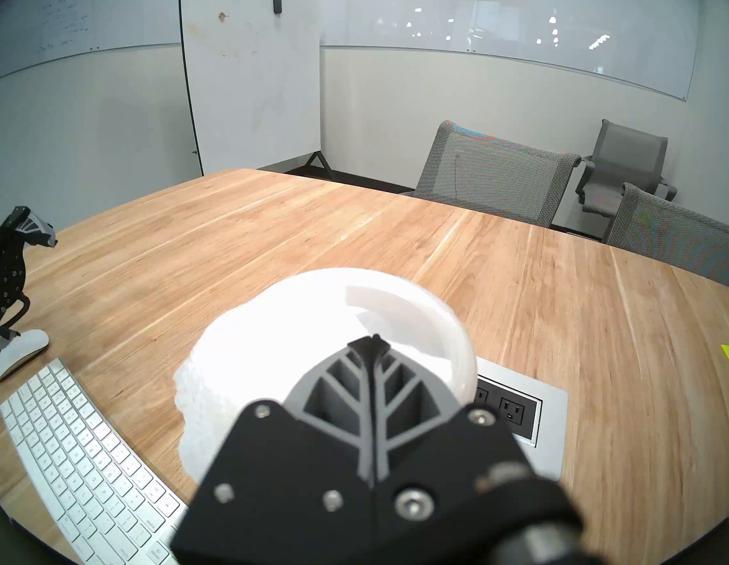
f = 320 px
depth of the spot at pixel x=304, y=504
Measure in meters. around 0.05 m
Which one is closer up, the spot at pixel x=562, y=5 or the spot at pixel x=290, y=97? the spot at pixel x=562, y=5
Estimate, in the real 3D scene, the distance from the spot at pixel x=290, y=97 to the spot at pixel x=562, y=5. Measure in meters. around 2.01 m
Work out how far the spot at pixel x=359, y=440 is from the camera's viewpoint. Measure in meters. around 0.07 m
what is distance of the spot at pixel x=598, y=87 to the camera
Measure in meters. around 1.66 m
